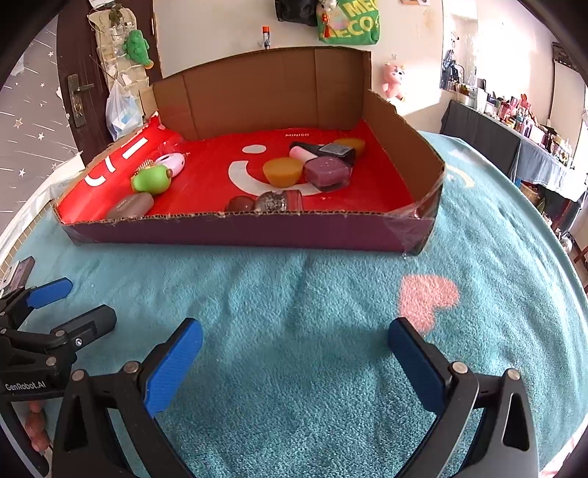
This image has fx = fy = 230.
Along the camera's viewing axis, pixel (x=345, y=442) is 2.9 in out.
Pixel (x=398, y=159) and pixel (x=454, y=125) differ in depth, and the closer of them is pixel (x=398, y=159).
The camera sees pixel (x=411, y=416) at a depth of 3.1 in.
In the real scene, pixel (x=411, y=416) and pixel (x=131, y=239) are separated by 9.3 in, point to point.
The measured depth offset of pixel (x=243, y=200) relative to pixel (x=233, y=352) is 1.8 in.
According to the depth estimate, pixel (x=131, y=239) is 6.3 in from the camera.
